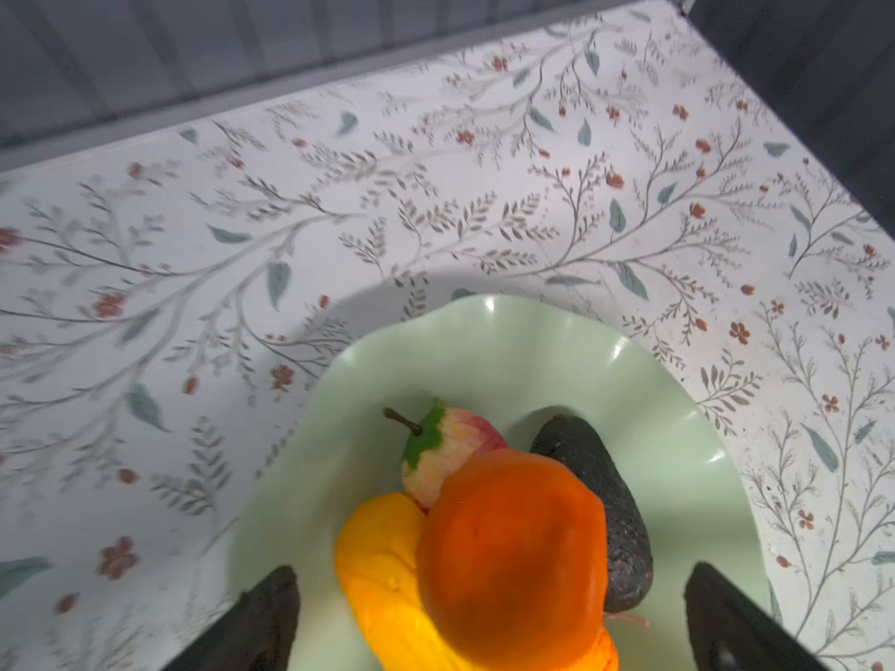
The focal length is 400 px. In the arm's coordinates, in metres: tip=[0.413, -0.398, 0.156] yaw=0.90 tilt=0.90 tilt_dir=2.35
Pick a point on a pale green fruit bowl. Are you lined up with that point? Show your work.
Pale green fruit bowl: at (508, 356)
Where the gripper would land if it went straight down: (470, 580)
Offset right in the picture ~ 0.025 m
Offset up in the picture ~ 0.097 m
Picture right, in the arm's axes = (cos(yaw), sin(yaw)) = (cos(0.90), sin(0.90)) = (0.622, 0.783)
Picture up, in the arm's axes = (-sin(yaw), cos(yaw)) = (-0.783, 0.622)
Move = offset right * picture right + offset up * picture up = 0.025 * (0.622, 0.783) + 0.097 * (-0.783, 0.622) = (-0.060, 0.080) m
Target = tip + move = (0.413, -0.398) + (-0.060, 0.080) = (0.353, -0.318) m
Distance to move = sqrt((-0.060)**2 + 0.080**2) = 0.100 m
Lined up (within 0.02 m)? 0.100 >= 0.02, so no
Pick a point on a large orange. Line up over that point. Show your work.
Large orange: at (512, 545)
Where the gripper would land if it went straight down: (470, 580)
Offset right in the picture ~ 0.013 m
Offset up in the picture ~ 0.009 m
Picture right, in the arm's axes = (cos(yaw), sin(yaw)) = (cos(0.90), sin(0.90)) = (0.622, 0.783)
Picture up, in the arm's axes = (-sin(yaw), cos(yaw)) = (-0.783, 0.622)
Move = offset right * picture right + offset up * picture up = 0.013 * (0.622, 0.783) + 0.009 * (-0.783, 0.622) = (0.001, 0.016) m
Target = tip + move = (0.413, -0.398) + (0.001, 0.016) = (0.414, -0.382) m
Distance to move = sqrt(0.001**2 + 0.016**2) = 0.016 m
Already lined up (within 0.02 m)? 0.016 < 0.02, so yes
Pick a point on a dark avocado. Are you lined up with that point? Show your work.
Dark avocado: at (568, 441)
Where the gripper would land if it went straight down: (470, 580)
Offset right in the picture ~ 0.059 m
Offset up in the picture ~ 0.057 m
Picture right, in the arm's axes = (cos(yaw), sin(yaw)) = (cos(0.90), sin(0.90)) = (0.622, 0.783)
Picture up, in the arm's axes = (-sin(yaw), cos(yaw)) = (-0.783, 0.622)
Move = offset right * picture right + offset up * picture up = 0.059 * (0.622, 0.783) + 0.057 * (-0.783, 0.622) = (-0.008, 0.082) m
Target = tip + move = (0.413, -0.398) + (-0.008, 0.082) = (0.405, -0.316) m
Distance to move = sqrt((-0.008)**2 + 0.082**2) = 0.082 m
Lined up (within 0.02 m)? 0.082 >= 0.02, so no
